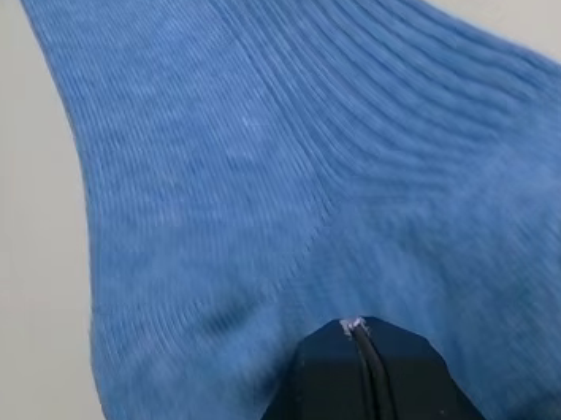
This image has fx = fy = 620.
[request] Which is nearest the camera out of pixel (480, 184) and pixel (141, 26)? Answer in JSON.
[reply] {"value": "pixel (480, 184)"}
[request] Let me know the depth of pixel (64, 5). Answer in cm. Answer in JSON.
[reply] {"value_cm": 17.1}
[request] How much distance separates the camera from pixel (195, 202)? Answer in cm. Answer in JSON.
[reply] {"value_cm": 12.4}
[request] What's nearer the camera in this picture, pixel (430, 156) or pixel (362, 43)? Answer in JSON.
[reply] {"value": "pixel (430, 156)"}
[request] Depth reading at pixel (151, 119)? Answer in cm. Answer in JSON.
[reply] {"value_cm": 14.1}
